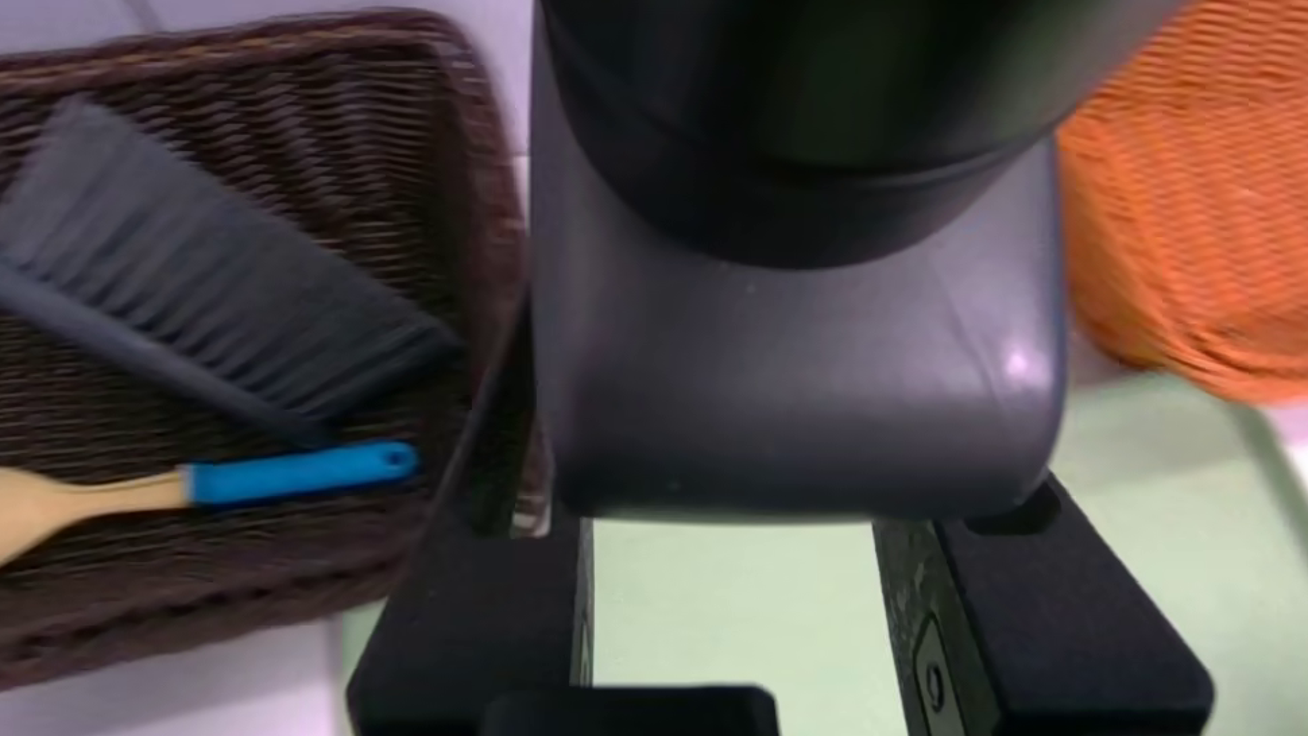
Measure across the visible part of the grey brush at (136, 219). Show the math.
Real span: about 7.3 cm
Opposite edges: (94, 353), (160, 145)
Span in the image = sqrt((160 - 94)^2 + (353 - 145)^2) = 218 px
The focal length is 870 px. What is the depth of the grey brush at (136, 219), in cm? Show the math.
Distance from the camera = focal length * real span / span in the image = 870 * 7.3 / 218 = 29.1 cm
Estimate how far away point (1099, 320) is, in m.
0.359
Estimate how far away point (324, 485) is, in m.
0.320
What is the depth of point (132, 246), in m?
0.288
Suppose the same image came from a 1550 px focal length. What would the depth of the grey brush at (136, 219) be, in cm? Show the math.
Distance from the camera = focal length * real span / span in the image = 1550 * 7.3 / 218 = 51.9 cm
